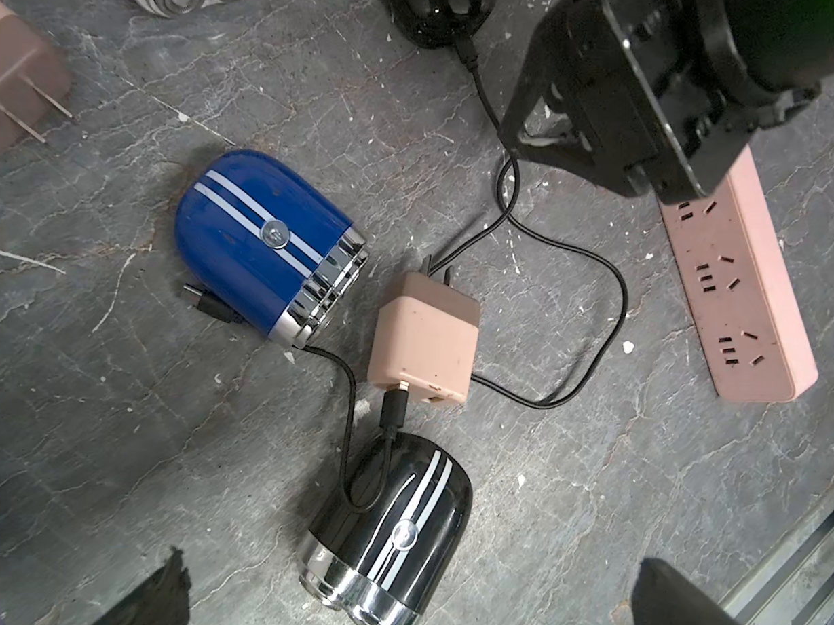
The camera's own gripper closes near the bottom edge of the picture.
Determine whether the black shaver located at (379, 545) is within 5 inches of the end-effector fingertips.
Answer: yes
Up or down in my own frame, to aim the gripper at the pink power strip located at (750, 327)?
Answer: down
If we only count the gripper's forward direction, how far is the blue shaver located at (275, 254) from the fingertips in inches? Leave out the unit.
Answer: 4.0
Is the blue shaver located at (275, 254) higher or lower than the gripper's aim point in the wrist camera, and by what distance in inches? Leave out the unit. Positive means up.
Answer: 1.5
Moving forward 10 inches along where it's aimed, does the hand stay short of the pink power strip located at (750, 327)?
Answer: no
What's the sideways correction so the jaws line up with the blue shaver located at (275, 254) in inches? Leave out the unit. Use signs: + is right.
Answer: -2.0
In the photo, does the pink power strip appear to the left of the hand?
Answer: no
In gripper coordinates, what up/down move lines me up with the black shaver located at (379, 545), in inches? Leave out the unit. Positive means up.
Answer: -2.1
